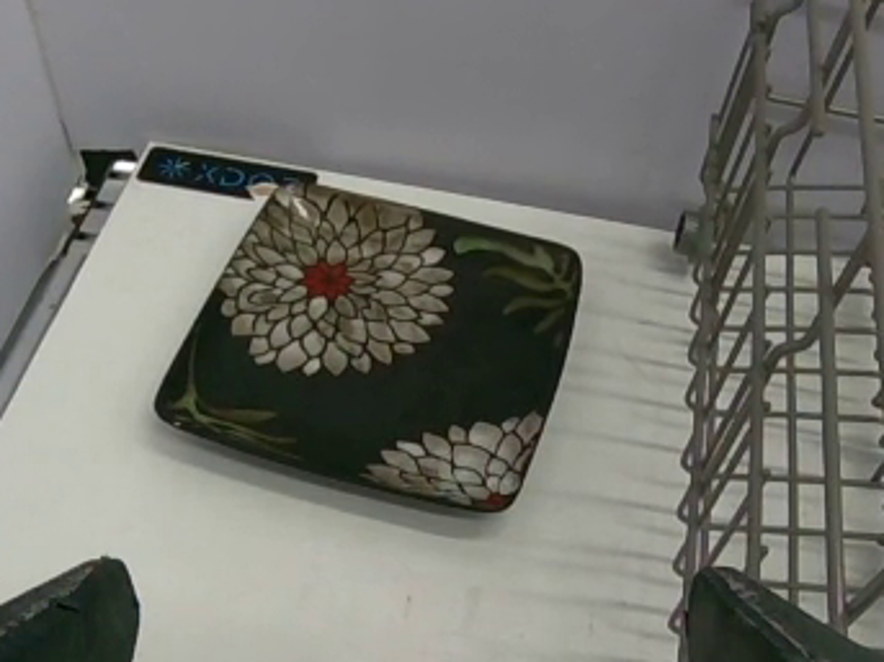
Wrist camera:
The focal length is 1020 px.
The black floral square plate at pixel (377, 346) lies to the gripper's left.
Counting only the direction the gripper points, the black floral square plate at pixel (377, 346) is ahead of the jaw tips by 32.4 cm.
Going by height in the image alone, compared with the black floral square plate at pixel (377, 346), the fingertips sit lower.
